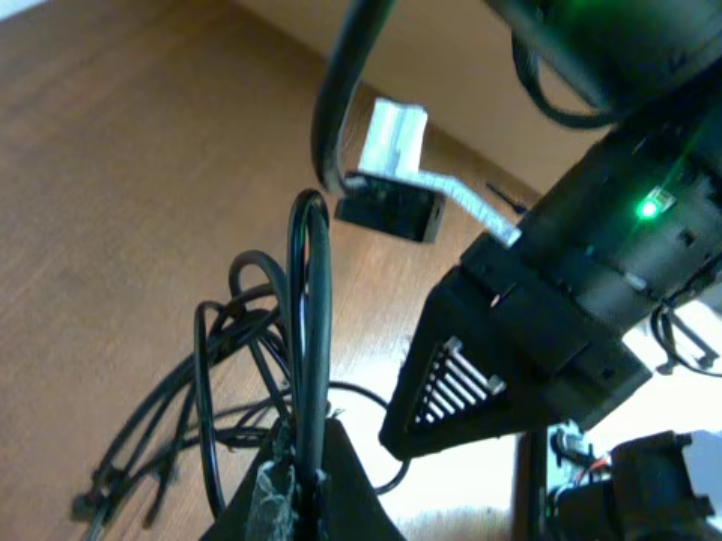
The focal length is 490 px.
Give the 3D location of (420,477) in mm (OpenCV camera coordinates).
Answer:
(54, 191, 454)

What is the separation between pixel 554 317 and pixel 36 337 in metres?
0.374

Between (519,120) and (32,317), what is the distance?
72.2 centimetres

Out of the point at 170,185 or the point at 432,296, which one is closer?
the point at 432,296

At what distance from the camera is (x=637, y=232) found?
0.167 meters

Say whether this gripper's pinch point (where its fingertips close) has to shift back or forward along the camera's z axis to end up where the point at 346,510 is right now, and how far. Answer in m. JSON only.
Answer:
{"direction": "back", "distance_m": 0.033}

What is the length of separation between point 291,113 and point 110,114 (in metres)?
0.239

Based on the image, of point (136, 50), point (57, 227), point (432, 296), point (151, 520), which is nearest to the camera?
point (432, 296)

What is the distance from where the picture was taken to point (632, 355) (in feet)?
0.502

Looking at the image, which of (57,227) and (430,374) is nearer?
(430,374)

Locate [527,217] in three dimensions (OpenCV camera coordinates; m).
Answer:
(0.062, -0.020, 0.190)

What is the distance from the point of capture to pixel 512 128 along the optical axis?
807 millimetres

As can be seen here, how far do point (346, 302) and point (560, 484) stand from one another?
27.5cm

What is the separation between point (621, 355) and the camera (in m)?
0.152

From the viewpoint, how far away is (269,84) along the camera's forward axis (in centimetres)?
68.4

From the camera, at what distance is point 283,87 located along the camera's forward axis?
0.695 metres

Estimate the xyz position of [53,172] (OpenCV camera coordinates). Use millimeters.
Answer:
(-297, -95, 446)

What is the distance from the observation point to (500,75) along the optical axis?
0.755m

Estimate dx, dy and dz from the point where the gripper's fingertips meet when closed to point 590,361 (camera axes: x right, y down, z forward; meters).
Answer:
(0.079, -0.006, 0.060)

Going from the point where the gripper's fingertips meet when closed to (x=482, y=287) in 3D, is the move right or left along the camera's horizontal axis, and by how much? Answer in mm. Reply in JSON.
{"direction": "right", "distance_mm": 50}

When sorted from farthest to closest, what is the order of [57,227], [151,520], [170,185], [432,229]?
[170,185]
[57,227]
[151,520]
[432,229]

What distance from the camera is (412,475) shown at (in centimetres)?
45.2

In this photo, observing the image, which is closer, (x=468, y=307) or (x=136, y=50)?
(x=468, y=307)

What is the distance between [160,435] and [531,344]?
0.311 m

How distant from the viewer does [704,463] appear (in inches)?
13.85

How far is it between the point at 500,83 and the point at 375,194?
648mm

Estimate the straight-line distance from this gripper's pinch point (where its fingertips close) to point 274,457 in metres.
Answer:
0.020
